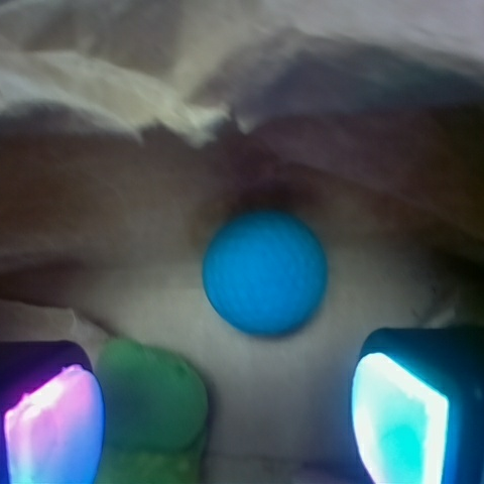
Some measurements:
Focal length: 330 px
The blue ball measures 4 cm across.
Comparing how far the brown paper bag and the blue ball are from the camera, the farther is the blue ball.
